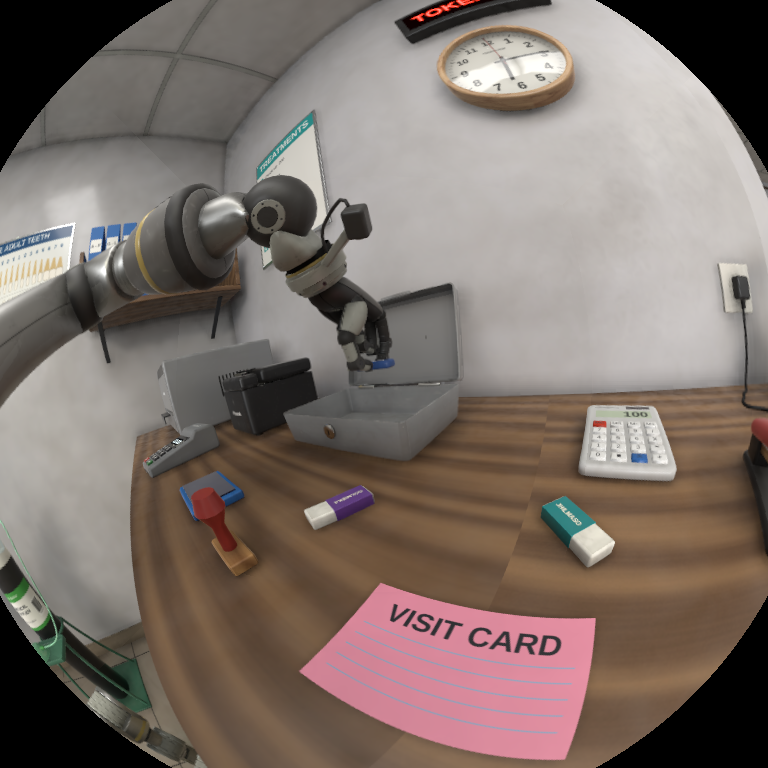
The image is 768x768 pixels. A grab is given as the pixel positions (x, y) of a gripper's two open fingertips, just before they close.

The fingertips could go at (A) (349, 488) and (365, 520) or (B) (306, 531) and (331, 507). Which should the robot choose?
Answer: A

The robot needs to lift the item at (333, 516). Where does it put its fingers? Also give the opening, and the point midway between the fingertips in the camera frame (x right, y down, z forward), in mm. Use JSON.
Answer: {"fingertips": [[301, 528], [379, 494]], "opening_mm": 80, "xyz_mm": [-38, 114, 216]}

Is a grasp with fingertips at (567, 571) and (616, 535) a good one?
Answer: Yes

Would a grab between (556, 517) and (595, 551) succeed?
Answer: No

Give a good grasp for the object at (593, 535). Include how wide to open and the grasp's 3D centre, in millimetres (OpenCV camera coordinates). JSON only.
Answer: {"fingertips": [[548, 546], [597, 520]], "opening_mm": 44, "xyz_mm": [126, 99, 123]}

